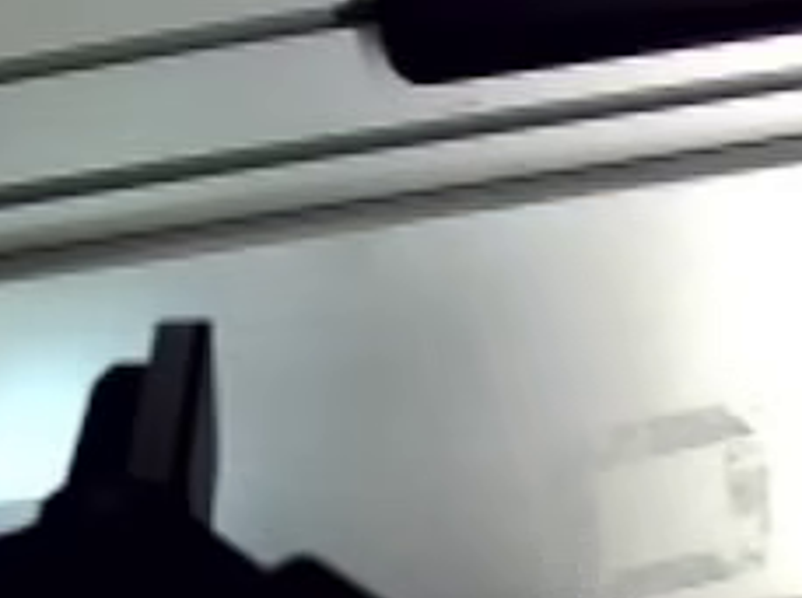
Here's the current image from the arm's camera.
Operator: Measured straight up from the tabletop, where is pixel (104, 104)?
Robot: Its height is 0.0 centimetres.
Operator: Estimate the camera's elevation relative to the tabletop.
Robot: It's 48.1 centimetres up.
